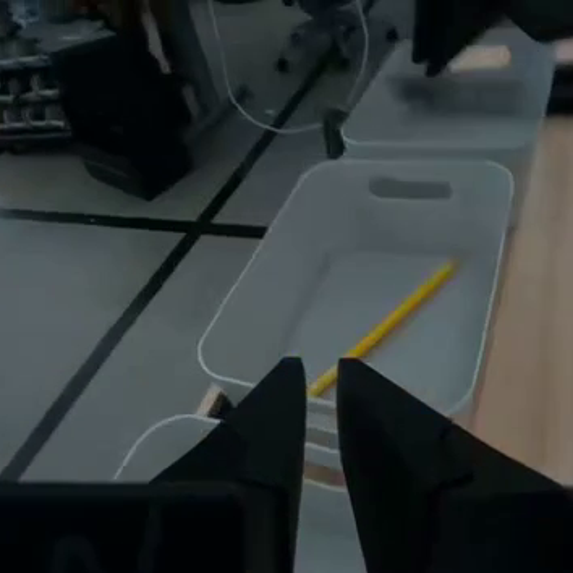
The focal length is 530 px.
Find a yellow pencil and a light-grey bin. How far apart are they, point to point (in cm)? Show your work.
Yellow pencil: at (445, 272), depth ~ 36.9 cm
Light-grey bin: at (466, 114), depth ~ 52.0 cm
Gap across the image ~ 17.9 cm
Depth gap = 52.0 - 36.9 = 15.1 cm
Distance = sqrt(gap across the image**2 + depth gap**2) = sqrt(17.9**2 + 15.1**2) = 23.4 cm
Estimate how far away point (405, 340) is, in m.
0.344
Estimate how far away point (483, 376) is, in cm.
31.1
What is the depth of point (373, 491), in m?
0.081
